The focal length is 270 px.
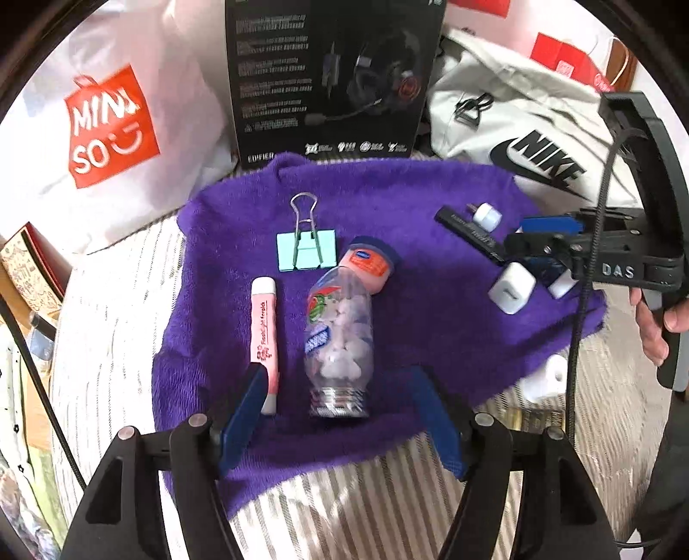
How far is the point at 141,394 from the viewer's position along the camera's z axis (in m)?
0.138

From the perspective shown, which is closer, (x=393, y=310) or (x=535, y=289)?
(x=393, y=310)

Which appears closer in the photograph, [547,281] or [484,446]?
[484,446]

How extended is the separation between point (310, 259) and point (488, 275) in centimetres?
15.0

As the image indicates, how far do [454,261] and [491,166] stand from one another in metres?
0.155

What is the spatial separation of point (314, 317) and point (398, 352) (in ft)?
0.200

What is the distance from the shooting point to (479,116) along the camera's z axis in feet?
0.738

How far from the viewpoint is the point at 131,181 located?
0.495 ft

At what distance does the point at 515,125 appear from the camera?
0.207m

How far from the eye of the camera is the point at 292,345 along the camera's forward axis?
162mm

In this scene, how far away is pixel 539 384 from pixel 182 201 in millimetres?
346

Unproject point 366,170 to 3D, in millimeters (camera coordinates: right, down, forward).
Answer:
(23, -117, 220)

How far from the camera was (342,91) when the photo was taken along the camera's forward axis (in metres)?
0.206

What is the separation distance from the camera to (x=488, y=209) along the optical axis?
21.8 centimetres

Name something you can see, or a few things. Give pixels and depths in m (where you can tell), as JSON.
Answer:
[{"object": "clear candy bottle", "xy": [339, 336]}, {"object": "pink tube", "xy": [265, 331], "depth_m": 0.153}, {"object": "purple towel", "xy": [387, 202], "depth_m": 0.237}, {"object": "black headset box", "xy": [331, 77], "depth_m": 0.190}, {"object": "Miniso bag", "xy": [107, 125]}, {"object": "small white roll", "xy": [547, 379], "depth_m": 0.132}]

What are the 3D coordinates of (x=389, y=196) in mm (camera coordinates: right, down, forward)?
(47, -99, 239)

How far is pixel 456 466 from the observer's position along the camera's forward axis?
0.062 meters

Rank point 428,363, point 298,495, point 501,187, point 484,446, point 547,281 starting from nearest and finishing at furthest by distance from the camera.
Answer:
point 484,446
point 298,495
point 428,363
point 547,281
point 501,187
